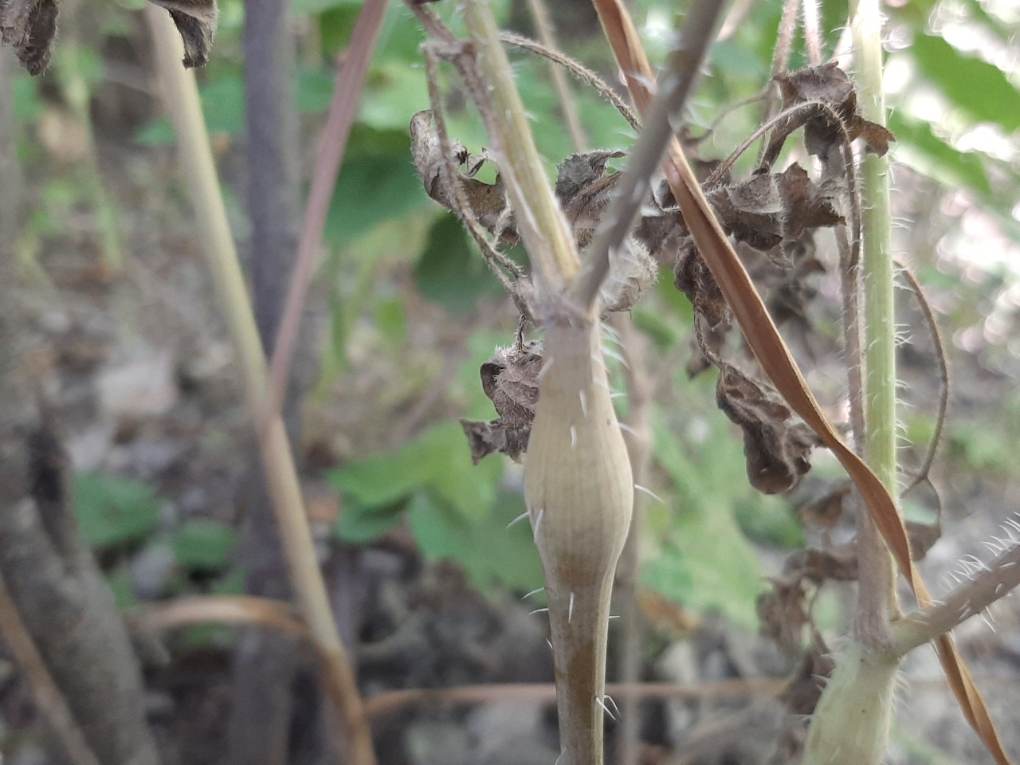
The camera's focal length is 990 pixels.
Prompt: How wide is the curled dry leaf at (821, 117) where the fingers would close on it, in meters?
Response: 0.010 meters

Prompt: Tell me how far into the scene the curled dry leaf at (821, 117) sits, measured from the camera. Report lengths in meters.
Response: 0.084 meters

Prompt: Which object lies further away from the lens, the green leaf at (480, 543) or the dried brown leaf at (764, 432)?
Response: The green leaf

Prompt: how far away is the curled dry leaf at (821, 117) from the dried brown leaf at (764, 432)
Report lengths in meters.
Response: 0.028 meters

